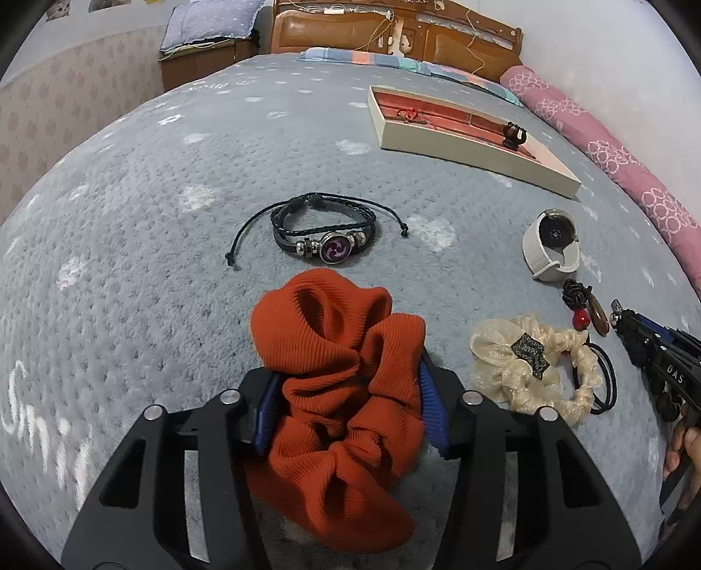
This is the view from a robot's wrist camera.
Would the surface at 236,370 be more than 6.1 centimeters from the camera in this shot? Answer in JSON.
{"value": true}

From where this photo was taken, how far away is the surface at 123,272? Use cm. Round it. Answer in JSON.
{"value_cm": 13}

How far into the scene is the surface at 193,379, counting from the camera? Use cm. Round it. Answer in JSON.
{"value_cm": 10}

